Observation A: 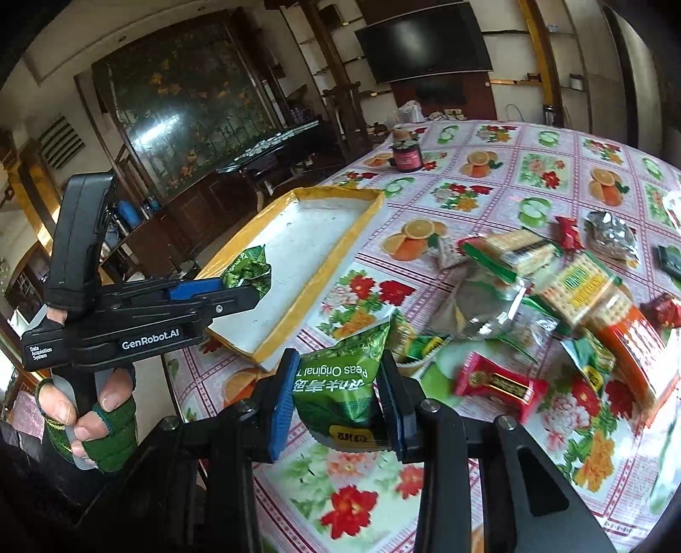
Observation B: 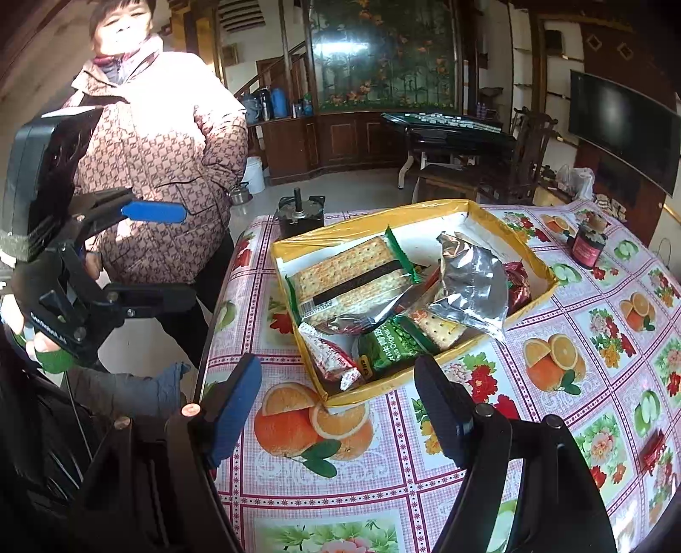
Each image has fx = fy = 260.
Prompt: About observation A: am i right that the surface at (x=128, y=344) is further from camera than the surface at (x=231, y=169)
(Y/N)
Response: N.

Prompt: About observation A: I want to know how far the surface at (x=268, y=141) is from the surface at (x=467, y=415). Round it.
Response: 2.3 m.

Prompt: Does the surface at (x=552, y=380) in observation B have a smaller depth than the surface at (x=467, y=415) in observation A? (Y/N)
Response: N.

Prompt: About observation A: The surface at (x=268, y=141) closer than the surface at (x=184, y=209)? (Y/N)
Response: Y.

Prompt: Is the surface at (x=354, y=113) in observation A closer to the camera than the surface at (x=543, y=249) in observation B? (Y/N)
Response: N.

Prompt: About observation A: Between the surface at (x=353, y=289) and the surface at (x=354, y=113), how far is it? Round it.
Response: 1.7 m.

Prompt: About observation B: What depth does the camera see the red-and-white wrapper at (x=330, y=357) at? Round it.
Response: 0.2 m.

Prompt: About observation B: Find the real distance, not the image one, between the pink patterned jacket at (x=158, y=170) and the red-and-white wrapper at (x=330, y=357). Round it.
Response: 0.5 m.

